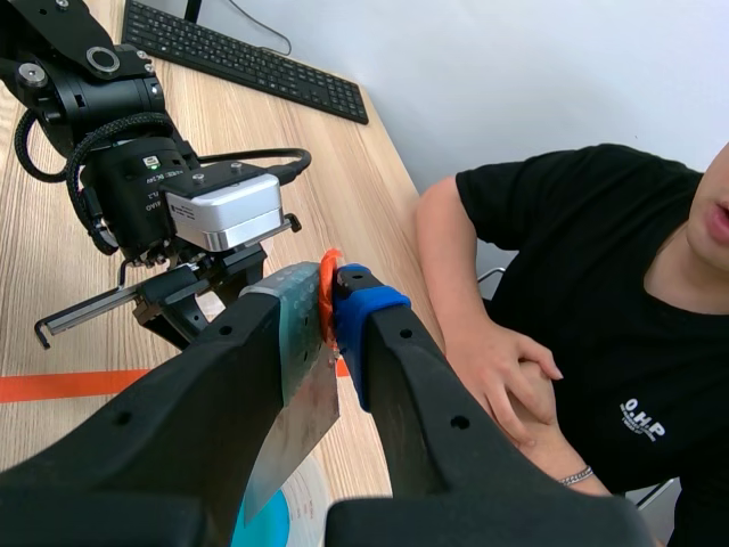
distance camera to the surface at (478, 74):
33.5 inches
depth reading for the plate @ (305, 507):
13.4 inches
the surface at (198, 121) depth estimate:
24.0 inches
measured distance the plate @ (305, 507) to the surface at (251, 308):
11.8 inches
